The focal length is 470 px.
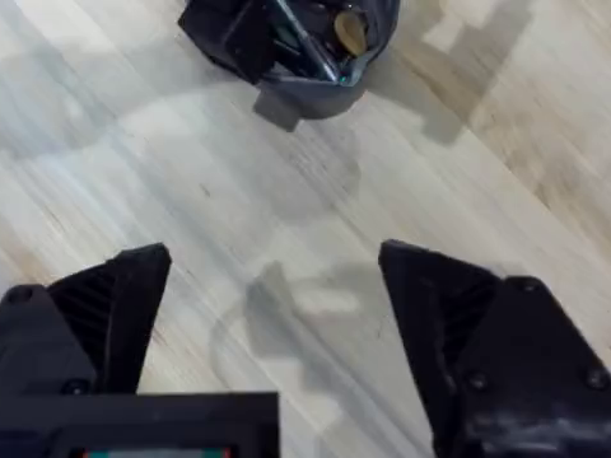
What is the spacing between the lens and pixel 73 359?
11.1 cm

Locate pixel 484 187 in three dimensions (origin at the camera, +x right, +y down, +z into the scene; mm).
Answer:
(155, -36, 418)

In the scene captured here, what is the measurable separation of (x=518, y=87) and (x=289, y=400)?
0.344 meters

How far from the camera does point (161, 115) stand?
0.434m

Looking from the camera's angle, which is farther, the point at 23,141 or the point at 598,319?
the point at 23,141

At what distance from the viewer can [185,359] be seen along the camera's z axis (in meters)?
0.430

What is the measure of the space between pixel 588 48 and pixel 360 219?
0.242 m

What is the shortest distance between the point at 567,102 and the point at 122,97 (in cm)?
40.1

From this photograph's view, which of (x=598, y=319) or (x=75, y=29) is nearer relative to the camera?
(x=598, y=319)

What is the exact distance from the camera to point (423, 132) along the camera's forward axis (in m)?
0.422

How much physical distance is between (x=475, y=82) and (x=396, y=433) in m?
0.318

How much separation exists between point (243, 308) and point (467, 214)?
21.7cm

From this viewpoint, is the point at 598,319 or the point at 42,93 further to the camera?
the point at 42,93

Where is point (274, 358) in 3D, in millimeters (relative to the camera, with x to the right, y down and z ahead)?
(-29, 118, 426)

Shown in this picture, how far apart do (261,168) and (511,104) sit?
0.740 feet

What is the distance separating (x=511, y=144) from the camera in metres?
0.418

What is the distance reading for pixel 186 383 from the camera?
1.412 ft

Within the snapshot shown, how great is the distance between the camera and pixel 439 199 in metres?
0.420

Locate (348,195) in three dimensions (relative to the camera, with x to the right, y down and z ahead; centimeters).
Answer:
(3.8, -3.1, 42.4)

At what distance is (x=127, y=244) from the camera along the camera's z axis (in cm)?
43.4

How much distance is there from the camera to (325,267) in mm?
425
